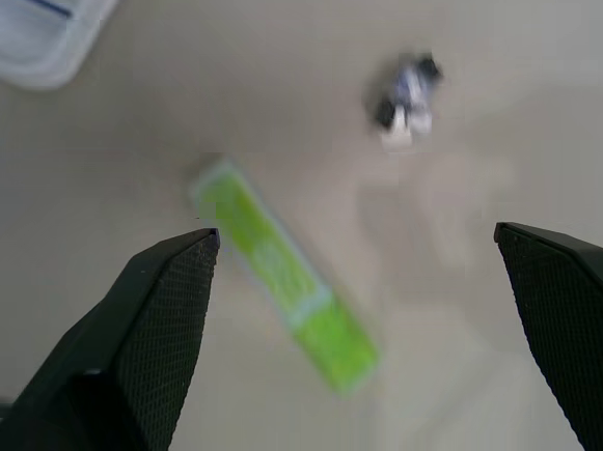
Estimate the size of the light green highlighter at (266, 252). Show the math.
True span ≈ 12.5 cm
Edges: (205, 173), (365, 380)
Span in the image = sqrt((365 - 205)^2 + (380 - 173)^2) = 262 px
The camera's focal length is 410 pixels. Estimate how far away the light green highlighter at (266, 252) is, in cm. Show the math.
Distance from the camera = focal length * true span / span in the image = 410 * 12.5 / 262 = 19.6 cm
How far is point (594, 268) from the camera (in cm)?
7.1
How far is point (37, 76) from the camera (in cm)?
19.0
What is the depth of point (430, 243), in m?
0.201
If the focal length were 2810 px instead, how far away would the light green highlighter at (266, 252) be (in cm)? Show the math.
Distance from the camera = focal length * true span / span in the image = 2810 * 12.5 / 262 = 134.1 cm
